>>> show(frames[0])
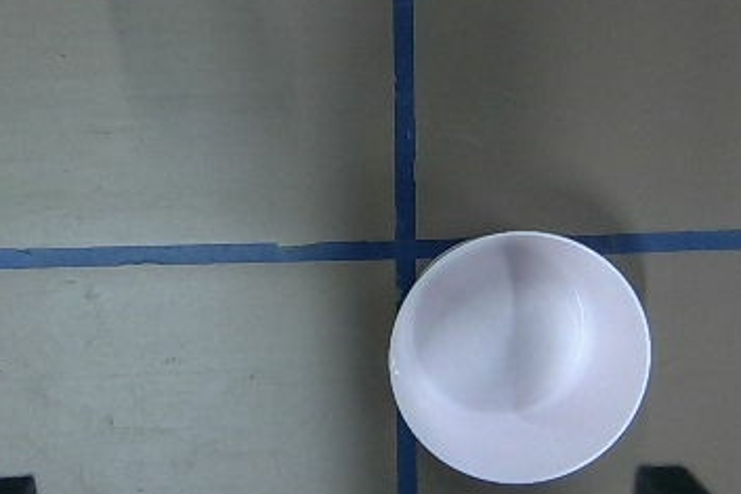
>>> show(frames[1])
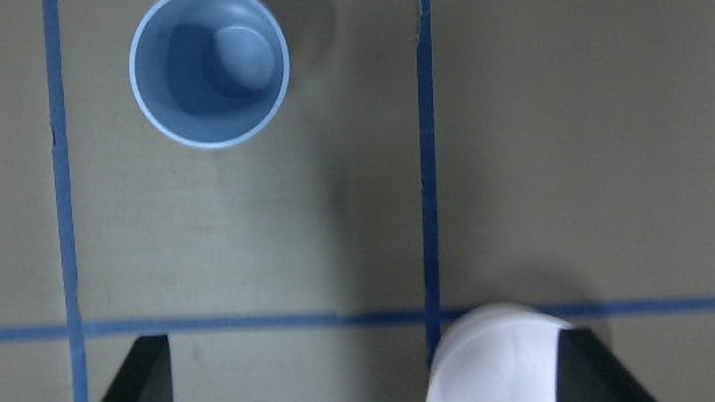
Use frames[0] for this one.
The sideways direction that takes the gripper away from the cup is left.
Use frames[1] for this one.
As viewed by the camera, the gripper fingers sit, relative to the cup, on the right.
